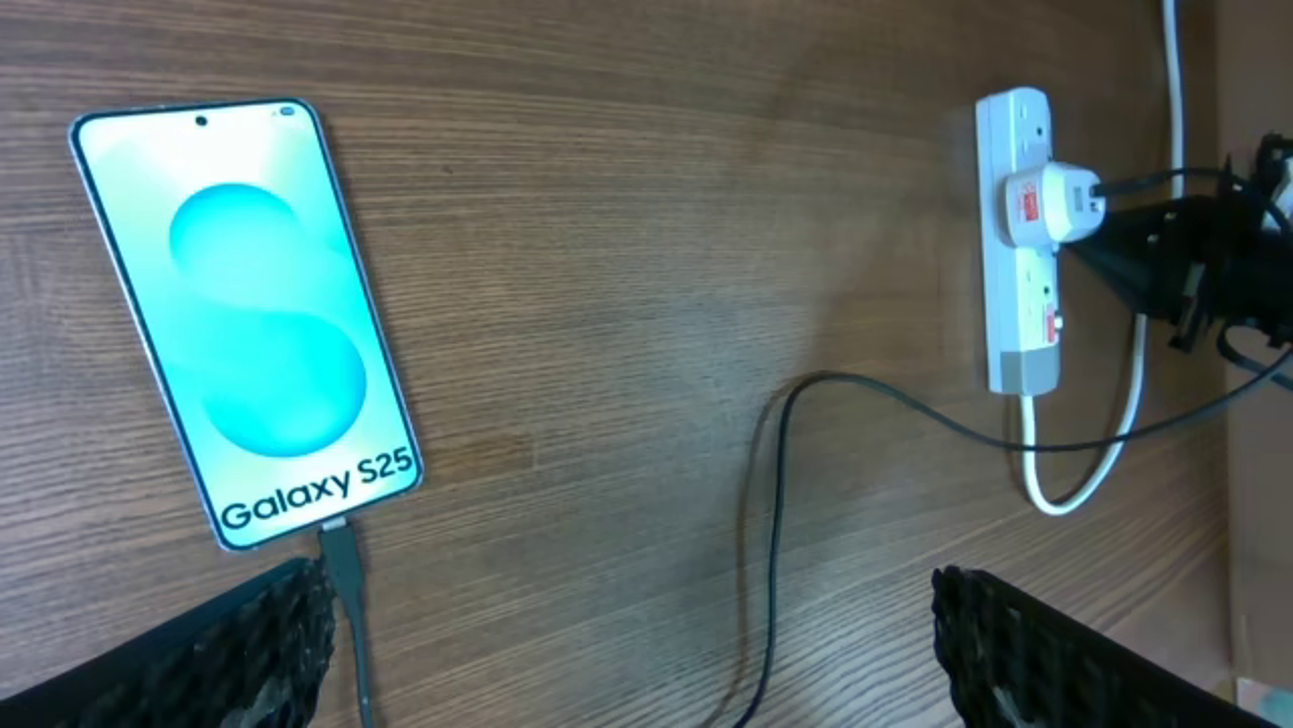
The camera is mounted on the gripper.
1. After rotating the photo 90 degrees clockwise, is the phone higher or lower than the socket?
higher
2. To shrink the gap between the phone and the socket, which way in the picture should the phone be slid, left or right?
right
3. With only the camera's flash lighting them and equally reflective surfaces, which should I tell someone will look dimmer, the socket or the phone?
the socket
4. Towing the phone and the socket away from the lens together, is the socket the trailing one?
no
